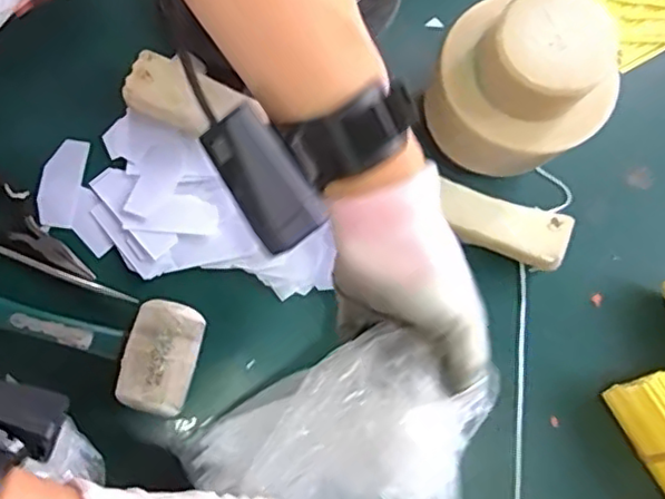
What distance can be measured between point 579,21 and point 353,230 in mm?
203

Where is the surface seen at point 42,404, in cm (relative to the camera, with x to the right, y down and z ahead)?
(-14.4, 7.7, 32.1)

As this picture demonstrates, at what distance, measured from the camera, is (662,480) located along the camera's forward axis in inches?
19.38

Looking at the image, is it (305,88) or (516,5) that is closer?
(305,88)

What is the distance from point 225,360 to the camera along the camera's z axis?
0.488 meters

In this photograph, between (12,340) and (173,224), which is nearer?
(12,340)

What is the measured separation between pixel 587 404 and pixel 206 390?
26.8 centimetres

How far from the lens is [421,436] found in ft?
1.269

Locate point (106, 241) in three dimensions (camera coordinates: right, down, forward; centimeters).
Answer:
(-17.0, -0.7, 49.3)

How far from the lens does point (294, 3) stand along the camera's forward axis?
30.4cm

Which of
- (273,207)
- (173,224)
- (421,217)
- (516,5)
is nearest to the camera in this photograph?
(273,207)

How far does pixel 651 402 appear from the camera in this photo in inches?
19.42

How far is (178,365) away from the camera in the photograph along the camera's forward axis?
44.1 cm

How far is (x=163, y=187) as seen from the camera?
500mm

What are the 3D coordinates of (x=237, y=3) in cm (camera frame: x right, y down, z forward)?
(-4.3, -11.0, 30.6)

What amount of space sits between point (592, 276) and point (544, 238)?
60 millimetres

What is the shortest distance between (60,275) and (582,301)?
15.02 inches

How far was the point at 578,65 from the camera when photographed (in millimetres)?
446

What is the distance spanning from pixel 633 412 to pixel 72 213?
1.365ft

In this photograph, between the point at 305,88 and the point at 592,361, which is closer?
the point at 305,88

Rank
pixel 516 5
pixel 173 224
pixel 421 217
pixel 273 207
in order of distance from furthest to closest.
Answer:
pixel 173 224 → pixel 516 5 → pixel 421 217 → pixel 273 207

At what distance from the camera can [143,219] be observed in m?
0.489

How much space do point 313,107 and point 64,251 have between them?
0.252 meters
